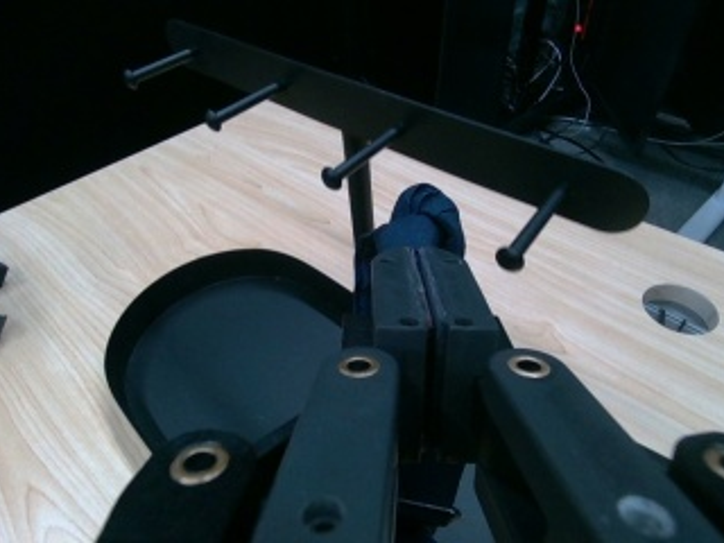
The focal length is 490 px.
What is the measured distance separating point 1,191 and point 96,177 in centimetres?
39.1

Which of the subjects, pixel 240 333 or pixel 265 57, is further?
pixel 240 333

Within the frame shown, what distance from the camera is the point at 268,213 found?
0.471 m

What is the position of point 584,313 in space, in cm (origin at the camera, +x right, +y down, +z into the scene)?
(16.1, 3.0, 35.1)

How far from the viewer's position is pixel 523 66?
1.670 meters

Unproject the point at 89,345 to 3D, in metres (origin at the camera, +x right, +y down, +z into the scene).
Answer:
(-0.200, 0.054, 0.365)

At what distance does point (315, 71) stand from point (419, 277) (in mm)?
136

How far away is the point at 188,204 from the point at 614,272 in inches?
15.41

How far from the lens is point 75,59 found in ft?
2.650

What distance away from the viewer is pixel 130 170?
551 mm

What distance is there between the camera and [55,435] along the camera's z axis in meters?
0.312

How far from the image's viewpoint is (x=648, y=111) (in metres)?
1.345

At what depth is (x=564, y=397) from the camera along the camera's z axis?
0.065 meters

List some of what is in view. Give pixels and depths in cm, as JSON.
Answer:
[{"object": "peg", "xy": [532, 229], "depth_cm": 14.4}, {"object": "crossbar", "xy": [437, 136], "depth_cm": 18.1}]

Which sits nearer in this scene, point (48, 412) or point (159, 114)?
point (48, 412)

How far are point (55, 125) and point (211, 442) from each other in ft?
3.100

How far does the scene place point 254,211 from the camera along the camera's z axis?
474 mm
